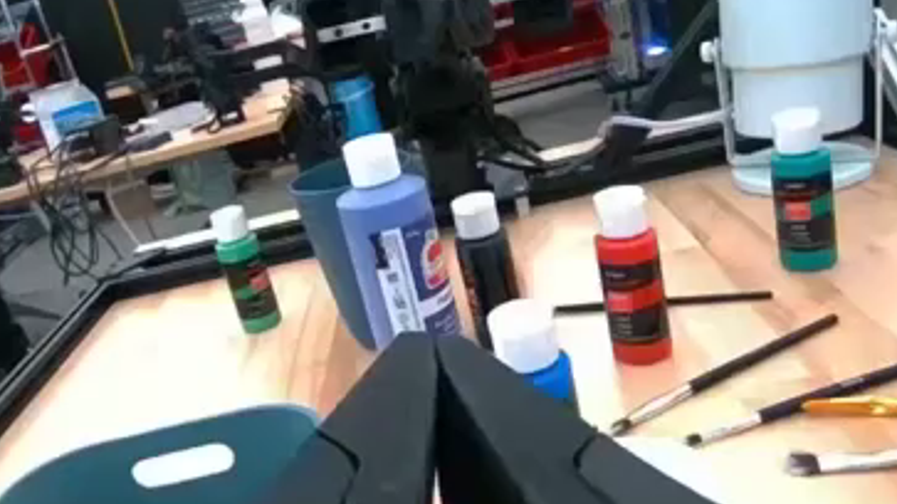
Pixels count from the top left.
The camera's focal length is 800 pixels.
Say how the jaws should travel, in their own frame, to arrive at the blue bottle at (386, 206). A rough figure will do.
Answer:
1 mm to the right, 71 mm down, 297 mm forward.
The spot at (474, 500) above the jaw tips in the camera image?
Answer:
No.
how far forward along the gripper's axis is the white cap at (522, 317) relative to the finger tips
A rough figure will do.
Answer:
About 202 mm.
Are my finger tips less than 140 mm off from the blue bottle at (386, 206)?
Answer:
No.
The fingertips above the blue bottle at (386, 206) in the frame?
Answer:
No.
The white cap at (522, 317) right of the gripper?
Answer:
Yes.
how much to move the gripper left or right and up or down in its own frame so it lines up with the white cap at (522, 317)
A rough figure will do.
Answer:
55 mm to the right, 88 mm down.
